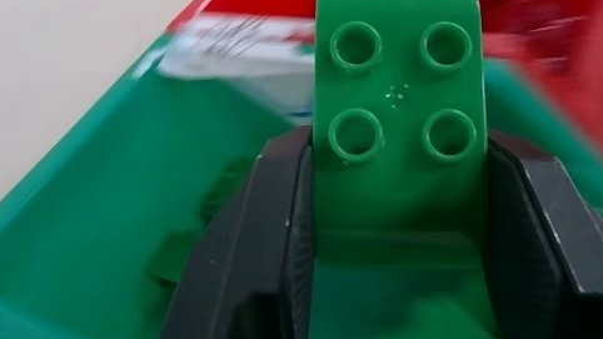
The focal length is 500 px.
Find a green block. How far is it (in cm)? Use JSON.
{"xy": [400, 104], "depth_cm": 8.4}
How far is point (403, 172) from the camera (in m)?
0.082
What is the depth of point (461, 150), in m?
0.082
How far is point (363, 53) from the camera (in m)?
0.087
